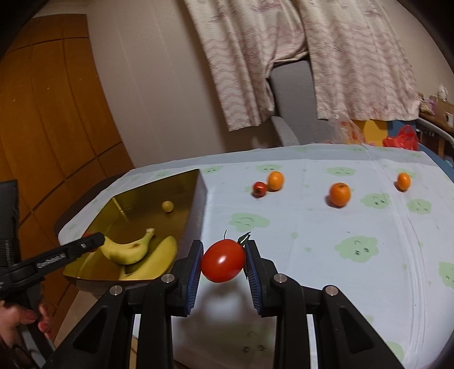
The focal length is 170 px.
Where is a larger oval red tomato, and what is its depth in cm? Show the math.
Location: (223, 261)
Endpoints: (208, 248), (238, 274)
Size in the image = √((238 - 208)² + (274 - 248)²) = 40 px
True size ≈ 2.6 cm
Distance = focal length × true size / size in the image = 170 × 2.6 / 40 = 11.1 cm
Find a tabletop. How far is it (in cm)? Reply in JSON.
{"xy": [298, 227], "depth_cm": 24.1}
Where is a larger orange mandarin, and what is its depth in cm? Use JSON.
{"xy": [339, 194], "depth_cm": 23.2}
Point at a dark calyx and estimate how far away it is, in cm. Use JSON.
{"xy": [260, 189], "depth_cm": 32.3}
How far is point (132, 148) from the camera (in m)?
1.58
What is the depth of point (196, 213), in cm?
27.7
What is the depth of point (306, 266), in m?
0.18
